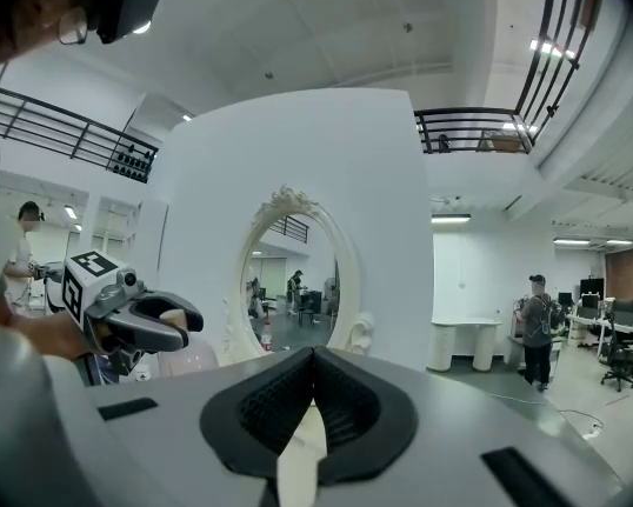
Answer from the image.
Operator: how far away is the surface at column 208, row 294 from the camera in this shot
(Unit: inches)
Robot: About 31.8 inches from the camera.
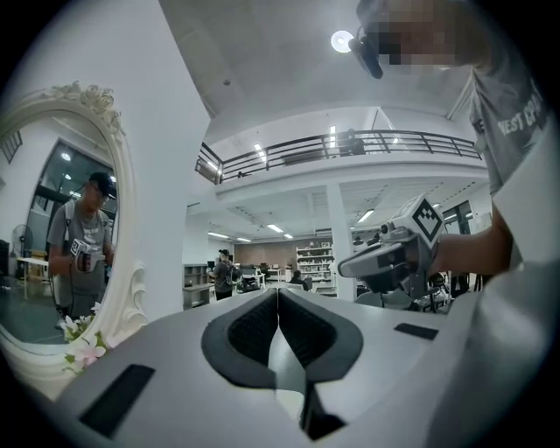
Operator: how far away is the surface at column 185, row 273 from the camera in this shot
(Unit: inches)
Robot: About 110.2 inches from the camera.
